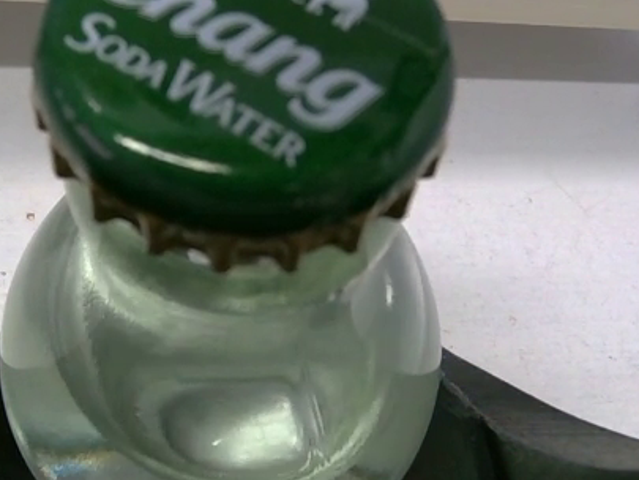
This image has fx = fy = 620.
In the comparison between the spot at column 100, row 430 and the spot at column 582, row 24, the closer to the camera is the spot at column 100, row 430.
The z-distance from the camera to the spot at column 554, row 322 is 240 millimeters.
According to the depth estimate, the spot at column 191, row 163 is 54 millimeters from the camera.
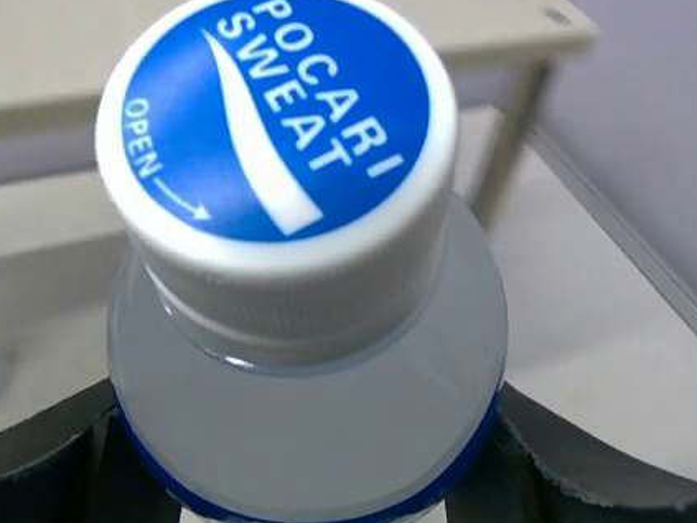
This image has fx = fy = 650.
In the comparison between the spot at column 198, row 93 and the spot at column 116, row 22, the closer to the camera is the spot at column 198, row 93.
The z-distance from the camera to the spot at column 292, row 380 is 81 millimeters.
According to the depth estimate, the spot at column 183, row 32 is 72 millimeters from the camera.
